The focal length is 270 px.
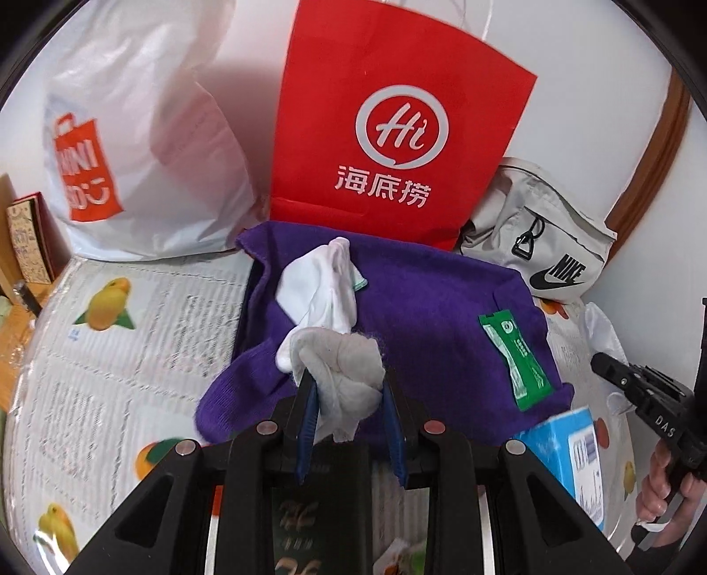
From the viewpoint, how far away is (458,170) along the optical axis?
0.234 metres

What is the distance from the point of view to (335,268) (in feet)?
0.725

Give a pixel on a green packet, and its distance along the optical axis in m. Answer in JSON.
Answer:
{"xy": [514, 358], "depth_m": 0.263}

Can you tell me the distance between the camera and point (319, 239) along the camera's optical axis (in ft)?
0.892

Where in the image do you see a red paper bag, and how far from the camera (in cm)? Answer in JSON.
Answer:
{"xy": [398, 133], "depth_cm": 20.6}

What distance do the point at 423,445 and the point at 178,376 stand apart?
193 mm

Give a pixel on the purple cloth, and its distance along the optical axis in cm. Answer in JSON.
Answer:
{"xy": [419, 318], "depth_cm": 27.5}

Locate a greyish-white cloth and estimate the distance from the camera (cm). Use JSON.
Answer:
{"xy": [340, 375], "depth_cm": 11.3}

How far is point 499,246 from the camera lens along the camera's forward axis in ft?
1.053

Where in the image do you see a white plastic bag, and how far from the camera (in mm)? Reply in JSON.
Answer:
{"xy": [142, 154], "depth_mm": 123}

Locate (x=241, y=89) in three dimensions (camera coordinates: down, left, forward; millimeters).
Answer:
(-264, 131, 231)

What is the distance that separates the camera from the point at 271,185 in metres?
0.255

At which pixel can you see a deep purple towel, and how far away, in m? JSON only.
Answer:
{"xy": [442, 309], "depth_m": 0.292}

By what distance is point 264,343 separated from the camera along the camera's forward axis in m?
0.187

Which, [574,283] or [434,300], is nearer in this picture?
[434,300]

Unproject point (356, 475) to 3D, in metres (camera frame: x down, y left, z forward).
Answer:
(0.087, -0.004, 0.121)

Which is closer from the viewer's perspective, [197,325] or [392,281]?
[197,325]

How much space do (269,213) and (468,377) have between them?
0.281m

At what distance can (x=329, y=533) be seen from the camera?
0.098 meters

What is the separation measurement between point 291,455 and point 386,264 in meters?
0.256

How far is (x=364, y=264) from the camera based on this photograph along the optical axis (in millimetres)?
293

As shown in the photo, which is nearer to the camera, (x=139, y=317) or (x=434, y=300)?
(x=139, y=317)

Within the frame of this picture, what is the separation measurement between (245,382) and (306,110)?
226 mm
